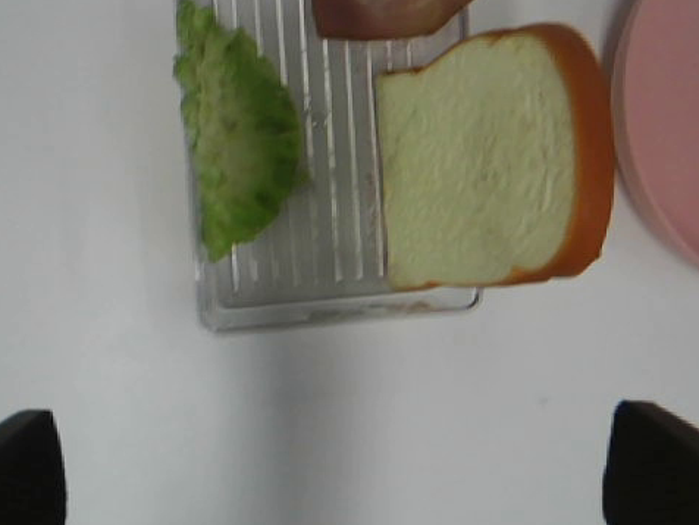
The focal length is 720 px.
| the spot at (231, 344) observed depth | 372 mm |
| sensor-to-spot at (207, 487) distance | 371 mm |
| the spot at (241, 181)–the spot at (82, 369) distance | 123 mm |
